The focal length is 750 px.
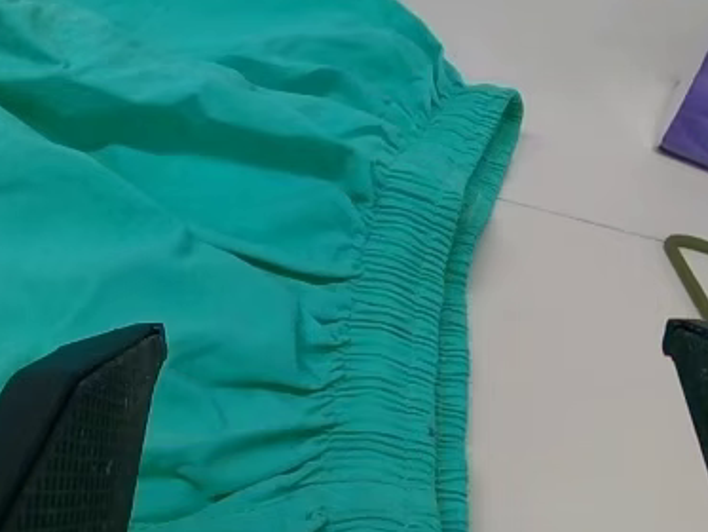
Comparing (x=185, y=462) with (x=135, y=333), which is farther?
(x=185, y=462)

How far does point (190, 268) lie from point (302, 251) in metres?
0.040

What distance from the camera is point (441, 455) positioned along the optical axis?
186mm

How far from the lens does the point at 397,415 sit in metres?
0.188

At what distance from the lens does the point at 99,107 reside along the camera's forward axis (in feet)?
0.810

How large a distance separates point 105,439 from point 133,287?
0.404ft

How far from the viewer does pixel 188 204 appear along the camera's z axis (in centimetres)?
24.0

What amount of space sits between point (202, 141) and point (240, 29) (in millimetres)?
107

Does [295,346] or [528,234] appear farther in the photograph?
[528,234]

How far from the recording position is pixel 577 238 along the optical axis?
275mm

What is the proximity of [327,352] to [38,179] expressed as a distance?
0.328 ft

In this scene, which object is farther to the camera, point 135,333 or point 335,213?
point 335,213

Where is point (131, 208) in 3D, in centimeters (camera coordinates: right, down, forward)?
(-6.5, -1.7, 22.0)

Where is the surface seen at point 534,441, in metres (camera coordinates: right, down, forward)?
(0.048, 0.047, 0.199)

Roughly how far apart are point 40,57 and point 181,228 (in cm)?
8.9

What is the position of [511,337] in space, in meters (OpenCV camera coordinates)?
(0.048, 0.022, 0.229)

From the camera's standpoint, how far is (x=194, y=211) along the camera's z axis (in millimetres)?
238

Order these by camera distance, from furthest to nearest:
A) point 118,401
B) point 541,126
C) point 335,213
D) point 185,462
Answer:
point 541,126, point 335,213, point 185,462, point 118,401

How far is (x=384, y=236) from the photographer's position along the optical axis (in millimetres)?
239

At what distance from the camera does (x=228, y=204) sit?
0.242 m

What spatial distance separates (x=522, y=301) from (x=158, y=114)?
13.5 cm

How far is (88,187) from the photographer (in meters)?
0.220

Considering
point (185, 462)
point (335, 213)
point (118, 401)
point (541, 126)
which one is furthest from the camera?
point (541, 126)
